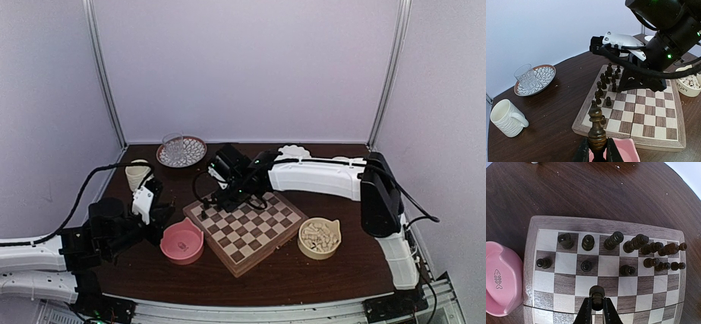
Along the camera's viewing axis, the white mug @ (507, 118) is 241 mm out.
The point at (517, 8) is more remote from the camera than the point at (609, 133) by 100 mm.
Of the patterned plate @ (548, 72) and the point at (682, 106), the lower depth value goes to the point at (682, 106).
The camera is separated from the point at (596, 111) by 87 mm.
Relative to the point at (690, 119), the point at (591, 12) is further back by 305 mm.
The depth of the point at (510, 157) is 218 mm.
